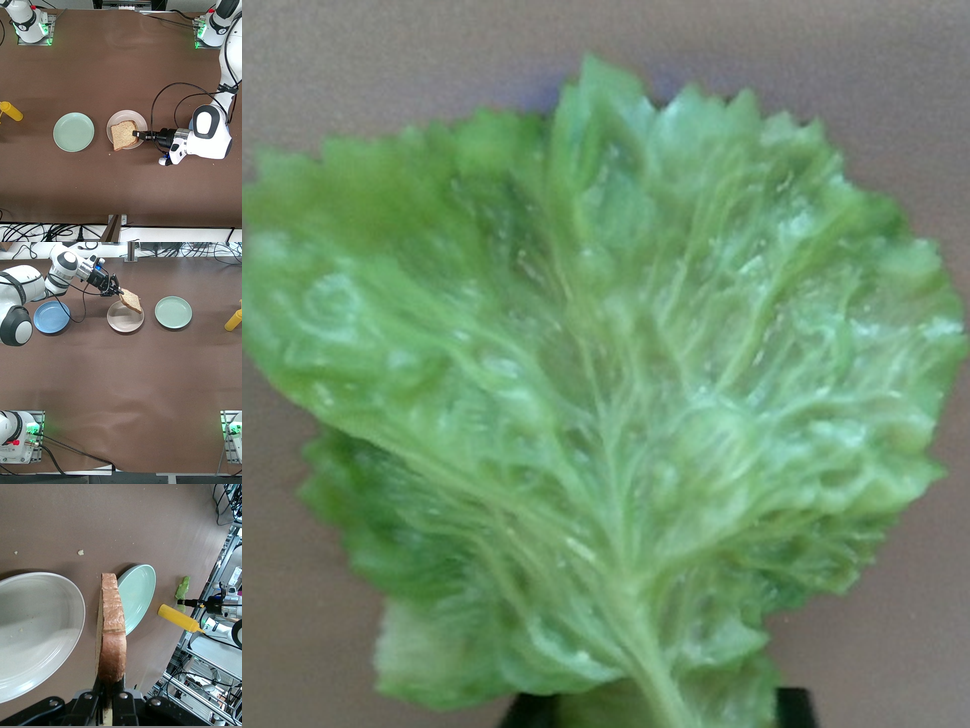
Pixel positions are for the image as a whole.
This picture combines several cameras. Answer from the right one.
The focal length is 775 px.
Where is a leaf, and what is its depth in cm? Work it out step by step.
Pixel: (598, 406)
Opposite edges: (432, 706), (690, 90)
Size in the image = √((690 − 432)² + (706 − 90)²) = 668 px
Physical size ≈ 10.9 cm
Distance from the camera = focal length × physical size ÷ size in the image = 775 × 10.9 ÷ 668 = 12.6 cm
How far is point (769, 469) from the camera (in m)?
0.12
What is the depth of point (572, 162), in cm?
10.8
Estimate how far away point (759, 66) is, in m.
0.12
